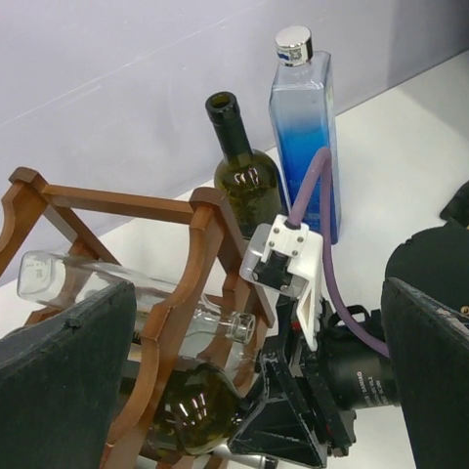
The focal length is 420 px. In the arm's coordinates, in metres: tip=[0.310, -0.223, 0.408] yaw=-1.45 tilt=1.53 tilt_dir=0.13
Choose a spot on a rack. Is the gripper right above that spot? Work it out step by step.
Rack: at (35, 199)
Going straight down, the gripper lands at: (305, 406)
Error right in the image ≈ -0.258 m
Error up in the image ≈ 0.214 m
Image right, in the arm's axes = (cos(yaw), sin(yaw)) = (cos(-1.45), sin(-1.45)) = (0.121, -0.993)
Image up, in the arm's axes = (-sin(yaw), cos(yaw)) = (0.993, 0.121)
Move = error right × image right + error up × image up = -0.258 × (0.121, -0.993) + 0.214 × (0.993, 0.121) = (0.181, 0.282) m
New position = tip + move = (0.310, -0.223) + (0.181, 0.282) = (0.491, 0.059) m
Length of the move = √(0.181² + 0.282²) = 0.335 m
Lined up (within 0.02 m)? 0.335 ≥ 0.02, so no
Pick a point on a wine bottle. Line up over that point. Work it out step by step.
Wine bottle: at (56, 274)
Going straight down, the gripper lands at: (305, 406)
Error right in the image ≈ -0.282 m
Error up in the image ≈ 0.182 m
Image right, in the arm's axes = (cos(yaw), sin(yaw)) = (cos(-1.45), sin(-1.45)) = (0.121, -0.993)
Image up, in the arm's axes = (-sin(yaw), cos(yaw)) = (0.993, 0.121)
Move = error right × image right + error up × image up = -0.282 × (0.121, -0.993) + 0.182 × (0.993, 0.121) = (0.147, 0.302) m
New position = tip + move = (0.310, -0.223) + (0.147, 0.302) = (0.457, 0.079) m
Length of the move = √(0.147² + 0.302²) = 0.336 m
Lined up already (within 0.02 m)? 0.336 ≥ 0.02, so no
